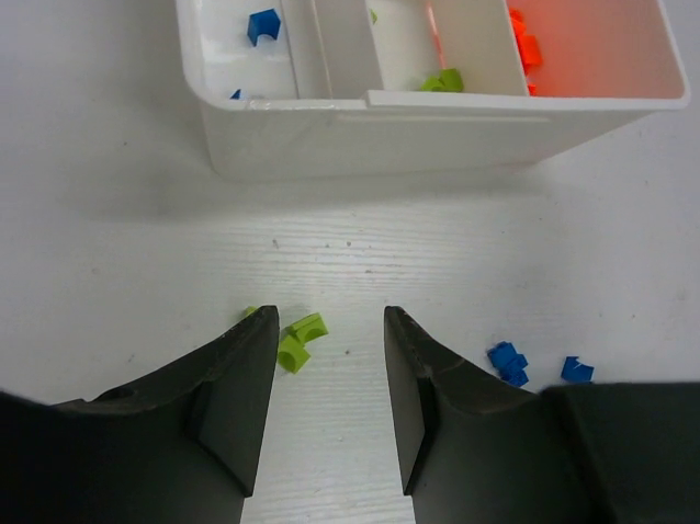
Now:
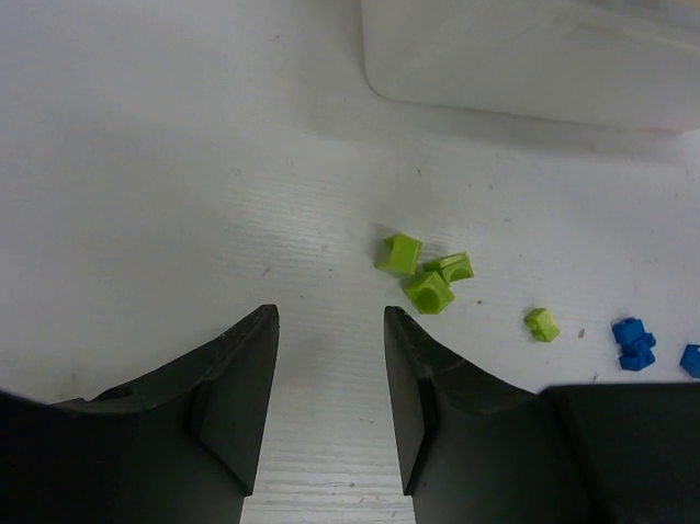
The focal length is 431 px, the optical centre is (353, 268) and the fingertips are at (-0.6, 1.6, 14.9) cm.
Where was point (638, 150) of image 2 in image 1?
[496, 184]
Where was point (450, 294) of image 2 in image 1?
[306, 353]
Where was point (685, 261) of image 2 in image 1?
[554, 280]
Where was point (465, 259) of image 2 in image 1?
[319, 318]
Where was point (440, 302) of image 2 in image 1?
[296, 362]
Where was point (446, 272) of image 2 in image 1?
[299, 334]
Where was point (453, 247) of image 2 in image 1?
[315, 305]
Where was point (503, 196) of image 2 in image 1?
[362, 250]
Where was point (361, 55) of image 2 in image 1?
[205, 149]
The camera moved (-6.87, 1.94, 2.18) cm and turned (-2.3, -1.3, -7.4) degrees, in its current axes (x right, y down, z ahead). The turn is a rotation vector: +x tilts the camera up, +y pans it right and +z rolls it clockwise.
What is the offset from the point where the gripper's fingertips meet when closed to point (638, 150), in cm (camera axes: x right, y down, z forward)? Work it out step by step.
Same point in image 1: (496, 184)
Lens distortion: small
Corrected for the turn = (496, 184) rotated by (2.3, 1.3, 7.4) degrees = (519, 185)
Parallax in x = 519 - 638 = -119 px
Pixels from centre = 519 - 353 = 166 px
Depth = (focal length × move right - pixels from centre × move ahead) / parallax = (431 × (-6.87) - 166 × 2.18) / (-119) = (-2960.97 - 361.88) / (-119) = -3322.85 / (-119) = 27.9 cm
Right of the camera ≈ 18.7 cm
Down from the camera ≈ -7.7 cm
From the fingertips = (right, down, depth) - fingertips = (18.7, -7.7, 27.9) - (-0.6, 1.6, 14.9) = (19.3, -9.3, 13.0) cm
Between the fingers? no
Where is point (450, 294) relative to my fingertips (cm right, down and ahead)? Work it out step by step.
Same point in image 1: (306, 353)
Lens distortion: small
Corrected for the turn = (306, 353) rotated by (2.3, 1.3, 7.4) degrees = (307, 329)
Parallax in x = 307 - 450 = -143 px
Pixels from centre = 307 - 353 = -46 px
Depth = (focal length × move right - pixels from centre × move ahead) / parallax = (431 × (-6.87) - (-46) × 2.18) / (-143) = (-2960.97 - (-100.28)) / (-143) = -2860.69 / (-143) = 20.0 cm
Right of the camera = (x - centre x) × depth / focal length = (450 - 353) × 20.0 / 431 = 4.5 cm
Down from the camera = (y - centre y) × depth / focal length = (294 - 268) × 20.0 / 431 = 1.2 cm
From the fingertips = (right, down, depth) - fingertips = (4.5, 1.2, 20.0) - (-0.6, 1.6, 14.9) = (5.1, -0.4, 5.1) cm
Between the fingers? no
